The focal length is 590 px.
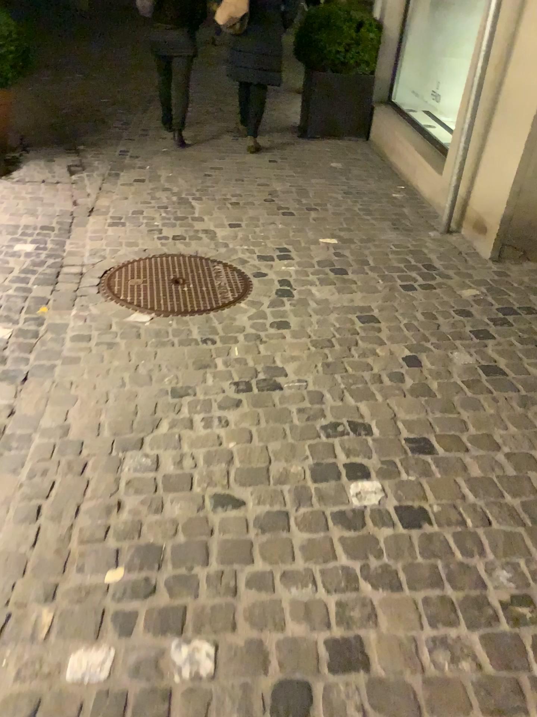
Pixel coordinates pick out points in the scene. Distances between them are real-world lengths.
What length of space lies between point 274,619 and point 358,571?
0.25 m

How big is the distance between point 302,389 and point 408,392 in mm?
386

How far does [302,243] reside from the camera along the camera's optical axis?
136 inches

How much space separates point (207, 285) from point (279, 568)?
66.8 inches

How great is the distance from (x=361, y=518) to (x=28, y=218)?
286 cm

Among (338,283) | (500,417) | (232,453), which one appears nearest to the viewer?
(232,453)

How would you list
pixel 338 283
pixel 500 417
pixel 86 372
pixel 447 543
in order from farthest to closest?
1. pixel 338 283
2. pixel 86 372
3. pixel 500 417
4. pixel 447 543

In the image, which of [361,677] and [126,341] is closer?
[361,677]

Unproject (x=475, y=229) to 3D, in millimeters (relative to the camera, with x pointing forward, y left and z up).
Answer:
(3406, -1201, 698)

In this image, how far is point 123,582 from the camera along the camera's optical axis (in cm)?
141

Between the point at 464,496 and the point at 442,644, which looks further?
the point at 464,496

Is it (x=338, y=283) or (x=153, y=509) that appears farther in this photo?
(x=338, y=283)

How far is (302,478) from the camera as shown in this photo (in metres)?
1.74

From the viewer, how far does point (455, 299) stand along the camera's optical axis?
2857mm

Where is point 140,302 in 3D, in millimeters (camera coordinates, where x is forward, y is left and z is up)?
(2699, 584, 221)

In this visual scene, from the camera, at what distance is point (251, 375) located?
2203 millimetres

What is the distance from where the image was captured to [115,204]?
387cm

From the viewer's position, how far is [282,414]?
2.00m

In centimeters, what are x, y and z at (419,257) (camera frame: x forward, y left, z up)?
(334, -86, 53)

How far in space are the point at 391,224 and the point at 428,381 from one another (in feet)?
6.17

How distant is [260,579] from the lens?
56.5 inches

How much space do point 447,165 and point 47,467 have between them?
9.48ft

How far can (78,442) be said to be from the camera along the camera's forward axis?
73.0 inches
